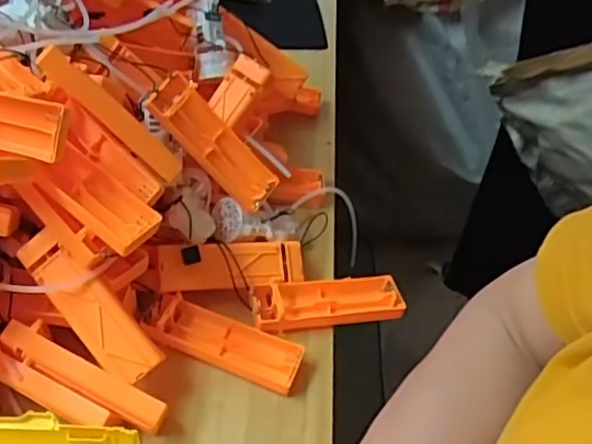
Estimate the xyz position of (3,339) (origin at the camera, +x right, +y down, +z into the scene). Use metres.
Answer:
(-0.175, 0.070, 0.369)

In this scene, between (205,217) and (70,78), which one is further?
(205,217)

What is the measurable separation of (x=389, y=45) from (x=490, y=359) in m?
0.96

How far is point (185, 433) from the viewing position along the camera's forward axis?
395 millimetres

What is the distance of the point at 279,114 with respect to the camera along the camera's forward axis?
2.057ft

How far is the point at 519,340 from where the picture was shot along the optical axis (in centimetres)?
36.1

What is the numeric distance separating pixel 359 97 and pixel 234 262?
886mm

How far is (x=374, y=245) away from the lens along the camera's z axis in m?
1.44

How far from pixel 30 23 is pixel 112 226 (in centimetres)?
14.9

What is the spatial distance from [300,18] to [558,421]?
764mm

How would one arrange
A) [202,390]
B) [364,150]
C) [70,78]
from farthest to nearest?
[364,150], [202,390], [70,78]

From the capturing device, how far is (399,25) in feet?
3.99

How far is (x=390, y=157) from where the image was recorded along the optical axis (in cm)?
138.8

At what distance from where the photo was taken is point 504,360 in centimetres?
35.5

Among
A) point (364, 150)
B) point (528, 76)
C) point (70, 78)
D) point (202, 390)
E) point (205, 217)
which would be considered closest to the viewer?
point (70, 78)

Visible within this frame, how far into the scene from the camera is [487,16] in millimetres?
1243

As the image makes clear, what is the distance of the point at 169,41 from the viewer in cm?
50.2

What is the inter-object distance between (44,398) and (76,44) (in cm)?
22.0

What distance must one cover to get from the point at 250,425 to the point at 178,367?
0.212ft

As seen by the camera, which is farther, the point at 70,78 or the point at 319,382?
the point at 319,382

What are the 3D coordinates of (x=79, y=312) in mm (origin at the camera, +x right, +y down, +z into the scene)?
(-131, 55, 377)

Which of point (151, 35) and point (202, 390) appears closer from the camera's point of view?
point (202, 390)

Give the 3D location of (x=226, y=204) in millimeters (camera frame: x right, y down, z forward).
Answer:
(-53, -13, 482)
